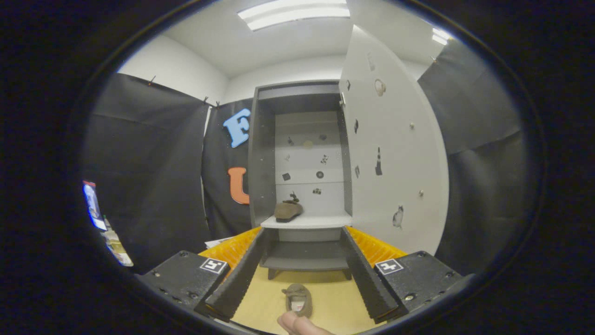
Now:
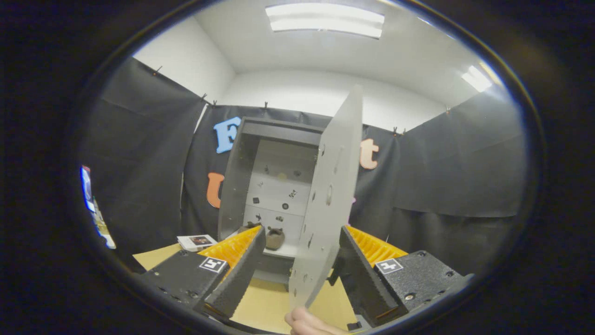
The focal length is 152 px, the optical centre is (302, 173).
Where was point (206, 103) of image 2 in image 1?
[209, 106]
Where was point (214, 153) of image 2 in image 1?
[229, 148]
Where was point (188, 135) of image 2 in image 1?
[198, 140]
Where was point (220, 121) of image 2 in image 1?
[228, 118]
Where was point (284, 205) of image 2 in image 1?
[319, 174]
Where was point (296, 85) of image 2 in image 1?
[291, 74]
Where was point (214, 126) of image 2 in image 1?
[224, 124]
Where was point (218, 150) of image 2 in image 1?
[233, 145]
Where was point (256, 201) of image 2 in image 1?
[287, 177]
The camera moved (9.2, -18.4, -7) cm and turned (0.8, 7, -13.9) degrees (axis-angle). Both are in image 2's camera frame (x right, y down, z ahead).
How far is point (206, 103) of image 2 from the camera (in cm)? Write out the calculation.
Match in image 1: (209, 106)
Lens distortion: too large to triangulate
Estimated depth ≈ 121.1 cm
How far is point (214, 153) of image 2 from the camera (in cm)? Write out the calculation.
Match in image 1: (229, 148)
Lens distortion: too large to triangulate
Estimated depth ≈ 116.5 cm
